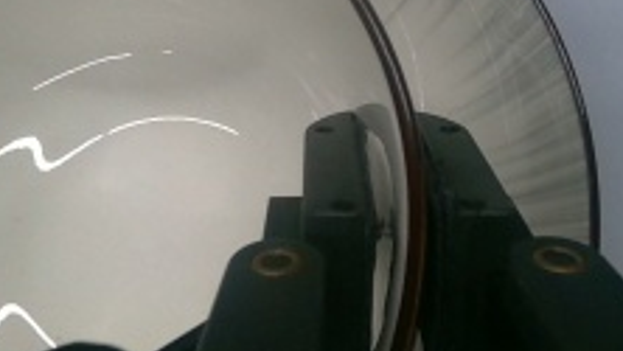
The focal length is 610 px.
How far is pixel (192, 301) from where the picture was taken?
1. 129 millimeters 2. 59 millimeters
1. 129 millimeters
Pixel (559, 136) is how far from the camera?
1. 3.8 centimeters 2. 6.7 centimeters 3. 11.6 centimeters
3. 11.6 centimeters
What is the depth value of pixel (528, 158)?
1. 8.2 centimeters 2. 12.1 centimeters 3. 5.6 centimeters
2. 12.1 centimeters
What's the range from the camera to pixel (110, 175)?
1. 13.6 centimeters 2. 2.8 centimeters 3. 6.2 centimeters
1. 13.6 centimeters
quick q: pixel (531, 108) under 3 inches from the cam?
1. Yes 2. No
2. No
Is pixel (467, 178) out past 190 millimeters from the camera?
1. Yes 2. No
2. No
